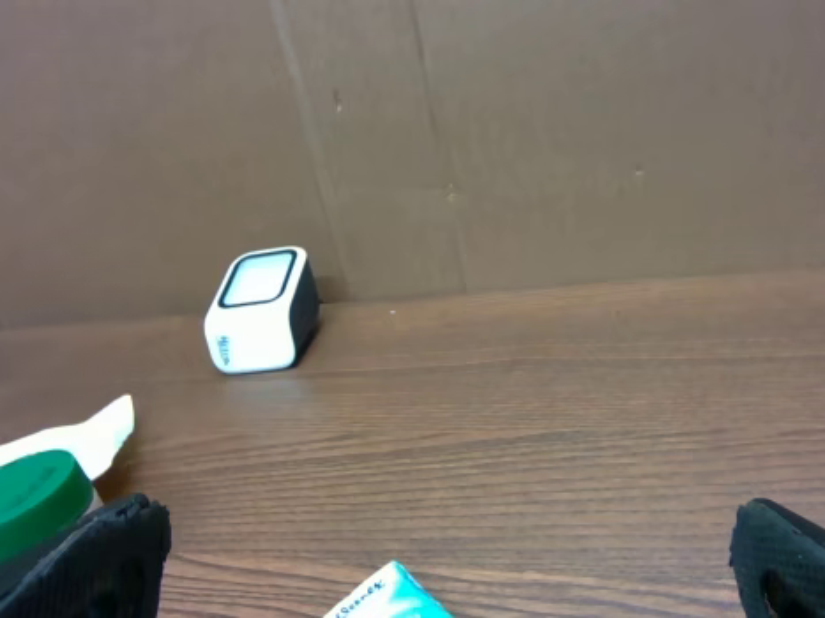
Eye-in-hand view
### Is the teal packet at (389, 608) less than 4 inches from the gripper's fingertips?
No

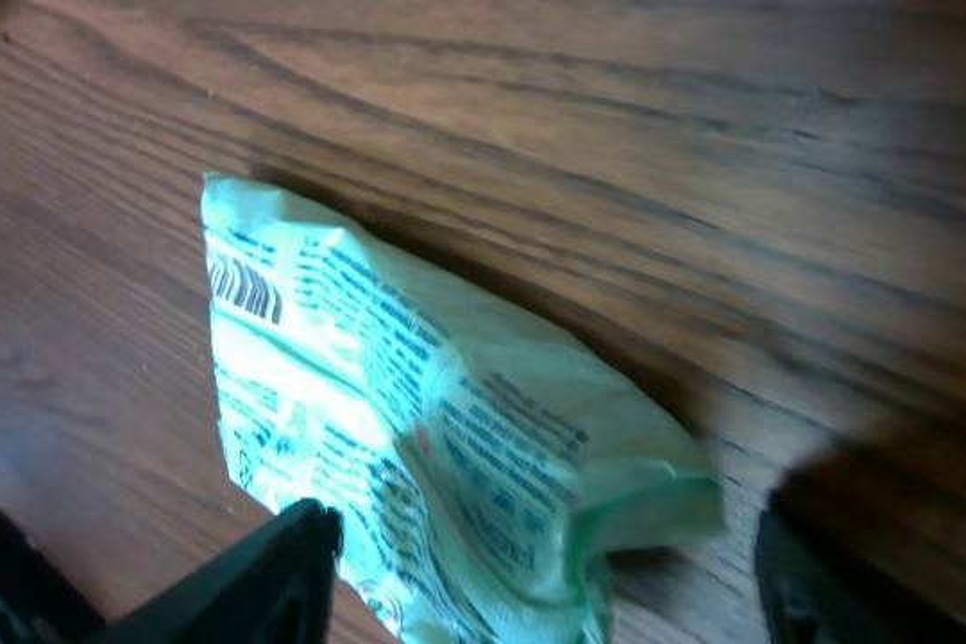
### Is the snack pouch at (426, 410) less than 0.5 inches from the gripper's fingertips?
No

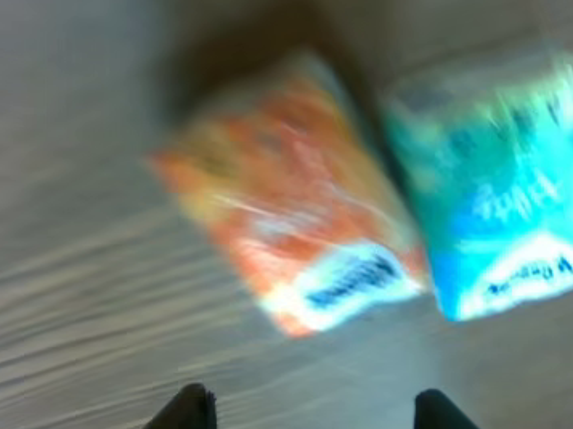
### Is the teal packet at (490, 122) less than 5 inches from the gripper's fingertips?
Yes

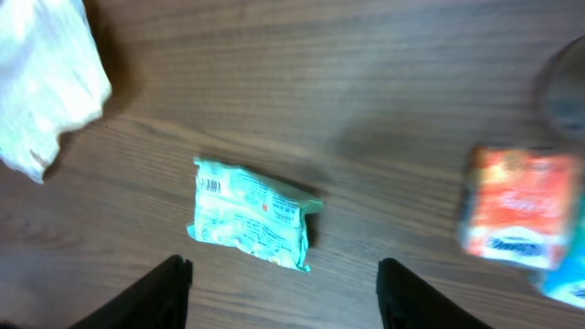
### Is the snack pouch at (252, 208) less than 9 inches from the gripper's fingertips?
Yes

